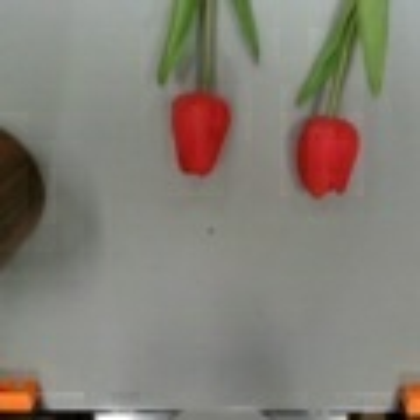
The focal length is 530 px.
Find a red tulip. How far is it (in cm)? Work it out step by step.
Position in the image: (327, 148)
Edges: (329, 120), (329, 190)
Apparent span = 190 - 120 = 70 px
Actual span ≈ 3.9 cm
Distance from the camera = focal length * actual span / apparent span = 530 * 3.9 / 70 = 29.5 cm
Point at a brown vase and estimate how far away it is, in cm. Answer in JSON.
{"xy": [22, 190], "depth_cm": 29.8}
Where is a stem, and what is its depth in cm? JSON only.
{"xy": [208, 26], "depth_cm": 29.0}
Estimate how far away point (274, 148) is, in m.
0.318
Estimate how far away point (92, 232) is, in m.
0.340
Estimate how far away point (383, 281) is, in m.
0.351
